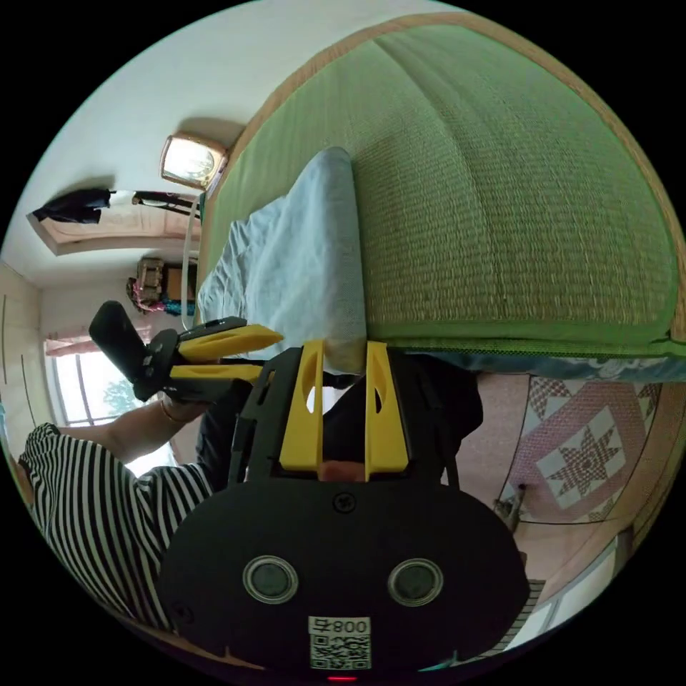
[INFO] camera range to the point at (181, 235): 1.751 m
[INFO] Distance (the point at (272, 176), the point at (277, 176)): 0.036 m
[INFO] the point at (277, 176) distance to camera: 0.368 m
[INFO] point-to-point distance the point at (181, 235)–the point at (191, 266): 0.732 m
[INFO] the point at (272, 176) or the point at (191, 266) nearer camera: the point at (272, 176)
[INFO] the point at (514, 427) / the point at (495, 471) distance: 0.246 m
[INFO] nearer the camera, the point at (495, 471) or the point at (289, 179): the point at (289, 179)
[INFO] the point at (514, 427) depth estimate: 0.657 m
